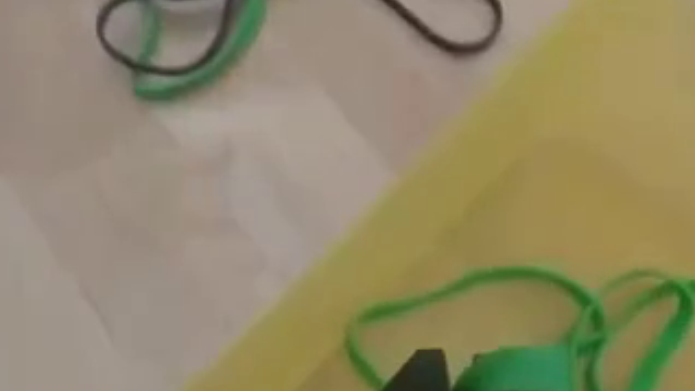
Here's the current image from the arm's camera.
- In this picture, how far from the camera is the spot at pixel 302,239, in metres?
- Approximately 0.215 metres
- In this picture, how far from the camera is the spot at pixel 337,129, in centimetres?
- Approximately 23.0 centimetres
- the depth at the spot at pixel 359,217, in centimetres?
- Approximately 21.8 centimetres
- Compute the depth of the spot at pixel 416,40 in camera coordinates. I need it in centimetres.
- Approximately 24.4 centimetres
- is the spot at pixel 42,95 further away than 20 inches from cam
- No
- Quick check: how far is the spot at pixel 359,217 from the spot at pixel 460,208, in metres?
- Approximately 0.031 metres
